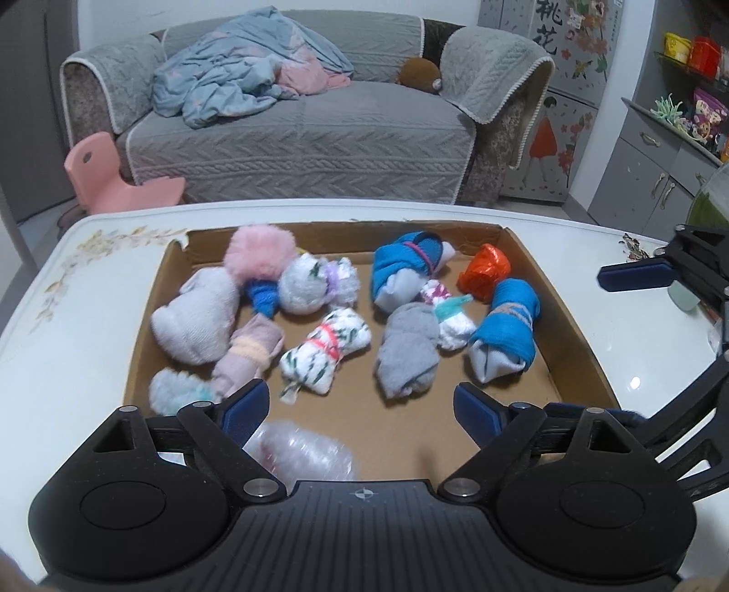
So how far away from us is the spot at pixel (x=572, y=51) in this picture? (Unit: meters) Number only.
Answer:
0.882
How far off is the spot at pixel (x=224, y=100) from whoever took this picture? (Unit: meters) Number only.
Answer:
0.832
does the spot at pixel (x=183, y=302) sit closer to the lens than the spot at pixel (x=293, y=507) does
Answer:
nope
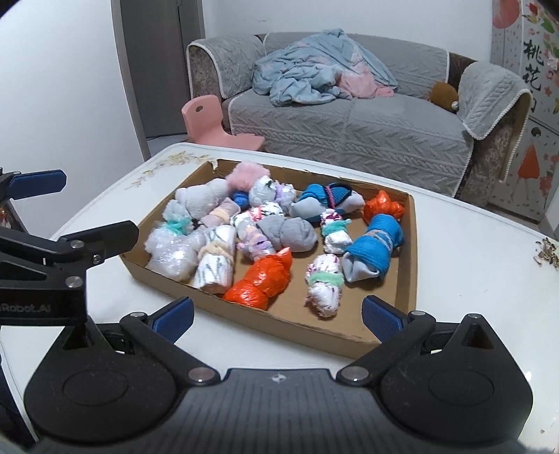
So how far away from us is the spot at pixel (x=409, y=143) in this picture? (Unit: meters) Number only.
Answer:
0.925
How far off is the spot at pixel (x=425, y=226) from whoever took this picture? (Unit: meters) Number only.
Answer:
0.345
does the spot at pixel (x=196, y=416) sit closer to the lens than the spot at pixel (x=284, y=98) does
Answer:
yep
